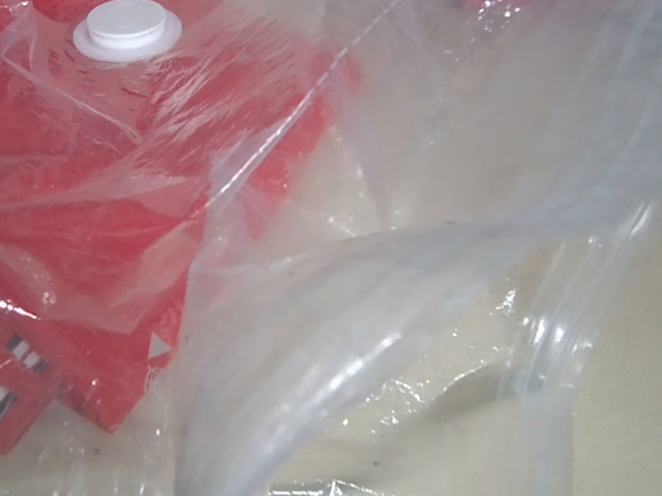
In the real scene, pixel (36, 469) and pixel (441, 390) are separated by 196 mm, point to point.
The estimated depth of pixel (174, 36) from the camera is 259 mm.
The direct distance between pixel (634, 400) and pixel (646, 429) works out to 13 mm.
